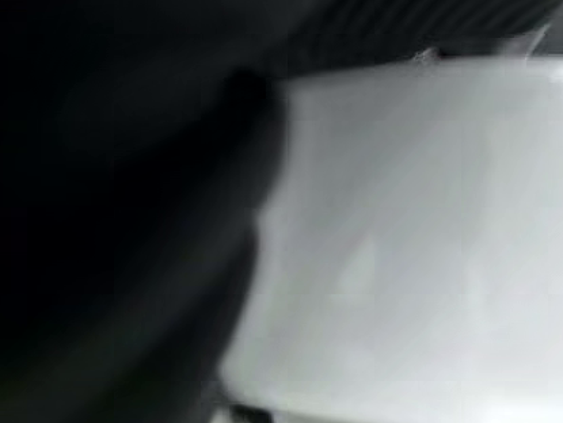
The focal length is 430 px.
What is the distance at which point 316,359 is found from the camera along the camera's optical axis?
0.448 feet

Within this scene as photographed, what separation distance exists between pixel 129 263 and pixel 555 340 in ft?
0.385

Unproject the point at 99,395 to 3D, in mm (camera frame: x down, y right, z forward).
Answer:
(41, -41, 96)

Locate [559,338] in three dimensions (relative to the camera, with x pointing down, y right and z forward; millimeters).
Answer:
(35, 77, 123)

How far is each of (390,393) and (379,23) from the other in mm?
108

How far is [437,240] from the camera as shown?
0.122 meters

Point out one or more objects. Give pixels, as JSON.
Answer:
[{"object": "white dish", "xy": [493, 255]}]

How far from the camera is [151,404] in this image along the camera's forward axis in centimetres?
10.7

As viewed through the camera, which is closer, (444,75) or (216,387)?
(444,75)

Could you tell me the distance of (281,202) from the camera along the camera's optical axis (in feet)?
0.311

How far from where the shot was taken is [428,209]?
11.1 centimetres

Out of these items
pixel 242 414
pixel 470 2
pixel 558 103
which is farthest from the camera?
pixel 242 414

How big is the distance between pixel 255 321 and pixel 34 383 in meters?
0.075

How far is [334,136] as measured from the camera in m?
0.096

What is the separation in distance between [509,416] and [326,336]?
2.24 inches

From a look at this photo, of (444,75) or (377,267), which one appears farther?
(377,267)

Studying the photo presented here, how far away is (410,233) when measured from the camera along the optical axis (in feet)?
0.381

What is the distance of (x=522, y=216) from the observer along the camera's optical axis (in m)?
0.114
